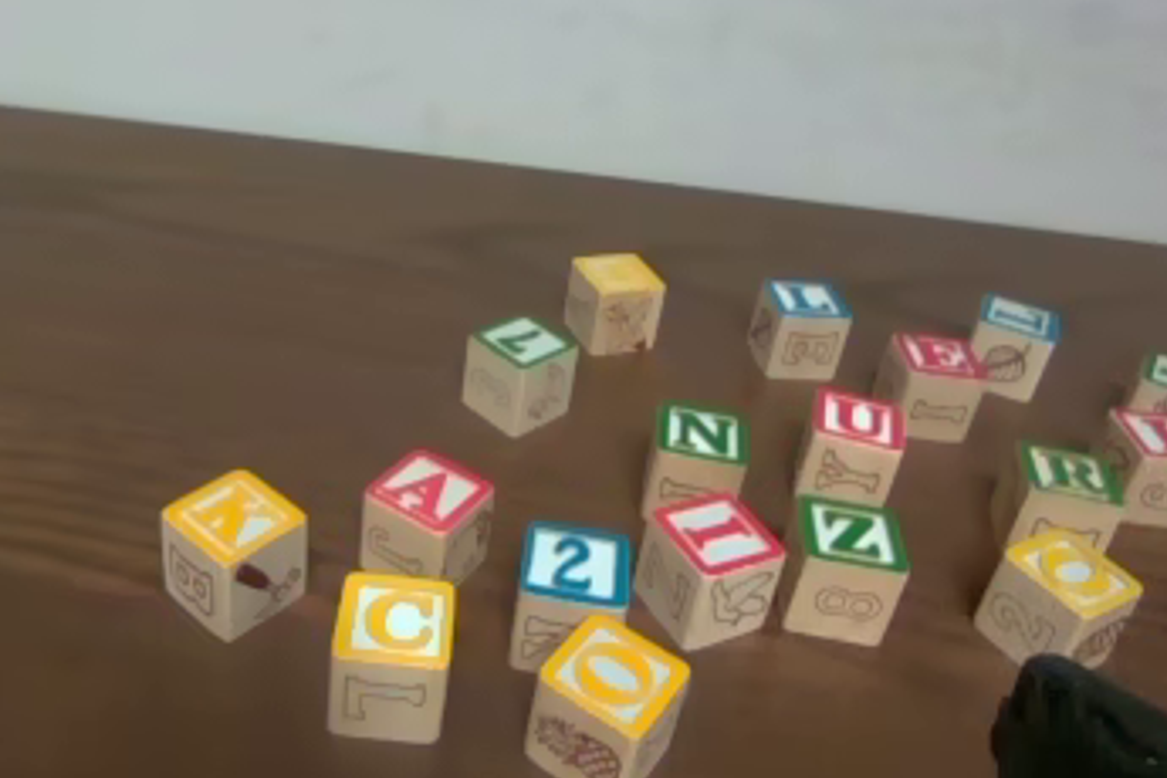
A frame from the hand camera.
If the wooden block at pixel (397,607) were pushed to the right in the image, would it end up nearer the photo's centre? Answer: Yes
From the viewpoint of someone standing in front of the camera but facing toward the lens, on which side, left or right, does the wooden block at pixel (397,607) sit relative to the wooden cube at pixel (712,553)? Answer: Right
